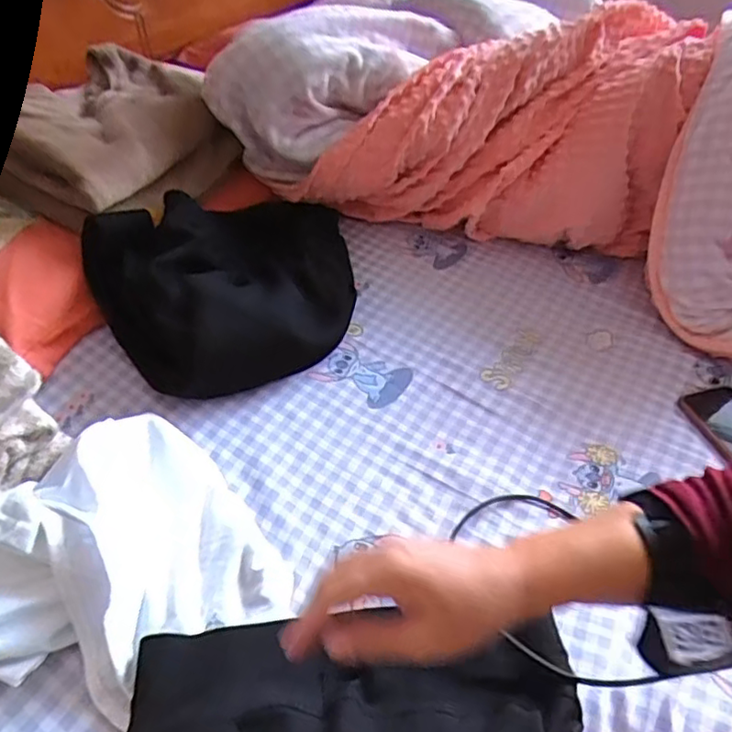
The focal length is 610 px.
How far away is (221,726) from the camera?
424mm

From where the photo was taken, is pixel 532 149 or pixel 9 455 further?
pixel 532 149

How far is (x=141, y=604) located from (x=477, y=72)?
0.835 metres

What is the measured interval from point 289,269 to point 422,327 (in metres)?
0.195

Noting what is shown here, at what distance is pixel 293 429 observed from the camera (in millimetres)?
679

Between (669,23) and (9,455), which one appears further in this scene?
(669,23)

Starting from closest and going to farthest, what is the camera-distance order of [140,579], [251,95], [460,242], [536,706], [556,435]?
[536,706]
[140,579]
[556,435]
[251,95]
[460,242]

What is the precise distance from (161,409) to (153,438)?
0.247 ft

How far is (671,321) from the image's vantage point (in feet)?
2.773

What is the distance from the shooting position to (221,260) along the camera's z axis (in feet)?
2.614

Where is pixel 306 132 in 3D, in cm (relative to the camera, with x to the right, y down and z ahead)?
(-8.9, -35.0, 91.5)

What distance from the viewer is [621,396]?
77.5 cm

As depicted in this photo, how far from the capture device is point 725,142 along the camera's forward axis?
0.791 m

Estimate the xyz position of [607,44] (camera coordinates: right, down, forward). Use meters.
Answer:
(0.377, -0.501, 0.951)

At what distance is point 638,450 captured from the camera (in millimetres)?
709

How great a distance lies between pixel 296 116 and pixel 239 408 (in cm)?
45.5

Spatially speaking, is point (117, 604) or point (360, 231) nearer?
point (117, 604)

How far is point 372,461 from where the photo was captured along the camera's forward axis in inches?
25.88

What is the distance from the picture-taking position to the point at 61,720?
45.6cm

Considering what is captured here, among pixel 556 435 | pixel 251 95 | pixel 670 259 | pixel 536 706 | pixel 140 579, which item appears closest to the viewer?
pixel 536 706

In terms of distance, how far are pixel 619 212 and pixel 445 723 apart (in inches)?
30.79

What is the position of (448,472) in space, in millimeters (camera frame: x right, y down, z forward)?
(88, 115, 655)

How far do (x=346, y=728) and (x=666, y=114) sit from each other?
87.4 cm
